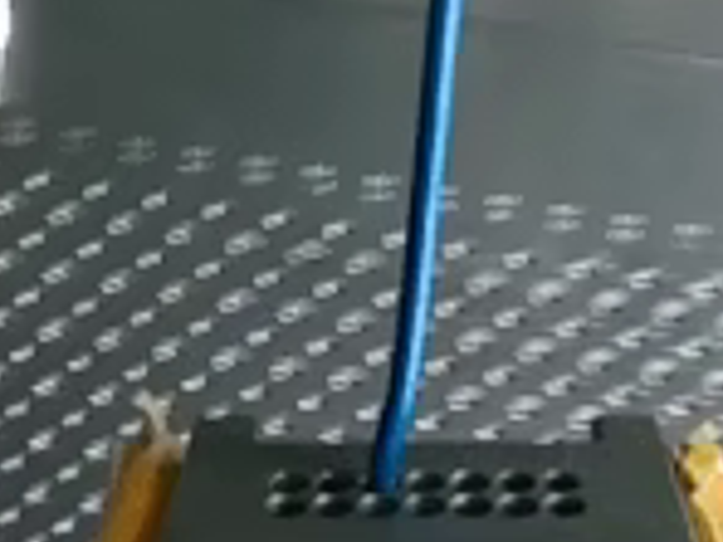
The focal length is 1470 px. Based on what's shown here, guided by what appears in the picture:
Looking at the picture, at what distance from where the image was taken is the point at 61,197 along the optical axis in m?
0.48

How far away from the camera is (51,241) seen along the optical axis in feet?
1.60

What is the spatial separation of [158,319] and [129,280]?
0.63 inches

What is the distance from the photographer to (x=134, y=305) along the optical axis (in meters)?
0.49

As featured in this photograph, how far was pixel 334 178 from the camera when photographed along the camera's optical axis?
0.47 metres

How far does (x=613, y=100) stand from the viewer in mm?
451

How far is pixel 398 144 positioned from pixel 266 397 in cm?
9.8

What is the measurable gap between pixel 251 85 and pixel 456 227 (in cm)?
7.9

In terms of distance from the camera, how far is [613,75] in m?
0.45

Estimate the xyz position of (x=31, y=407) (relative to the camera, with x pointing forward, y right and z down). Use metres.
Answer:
(0.505, -0.113, 0.047)

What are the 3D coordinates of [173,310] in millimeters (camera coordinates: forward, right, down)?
(489, -62, 13)

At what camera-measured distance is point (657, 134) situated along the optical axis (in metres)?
0.45

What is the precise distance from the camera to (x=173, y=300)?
0.49m

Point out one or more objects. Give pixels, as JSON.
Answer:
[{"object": "single blue cable", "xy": [442, 144]}]

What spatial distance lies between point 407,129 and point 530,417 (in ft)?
0.34

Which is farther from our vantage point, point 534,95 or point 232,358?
point 232,358
